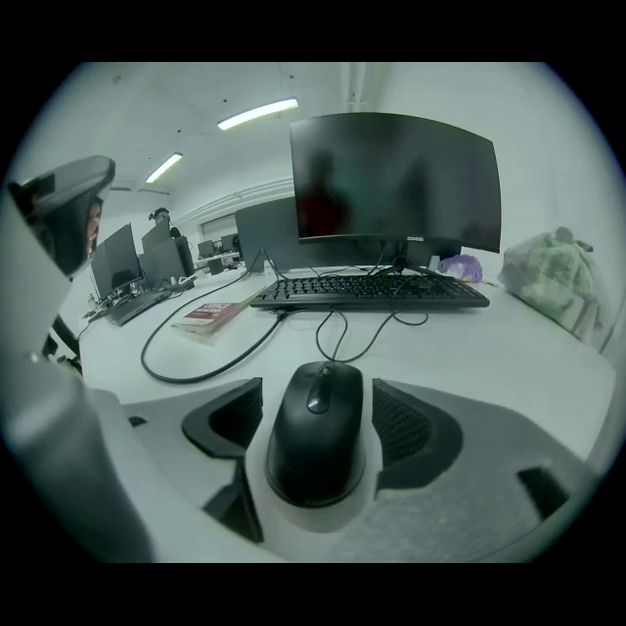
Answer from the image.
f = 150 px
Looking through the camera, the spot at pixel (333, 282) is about 0.29 m away.
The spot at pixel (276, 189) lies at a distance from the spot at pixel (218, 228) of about 2.25 m.
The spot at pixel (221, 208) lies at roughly 3.00 m from the camera.
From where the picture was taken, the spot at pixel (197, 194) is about 2.64 m away.
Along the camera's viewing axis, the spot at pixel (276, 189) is 2.62 m out.
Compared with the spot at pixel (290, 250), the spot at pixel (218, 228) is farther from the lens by 3.11 m.
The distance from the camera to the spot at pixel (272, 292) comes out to 0.29 m.
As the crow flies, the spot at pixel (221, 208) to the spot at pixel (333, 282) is 4.44 m.
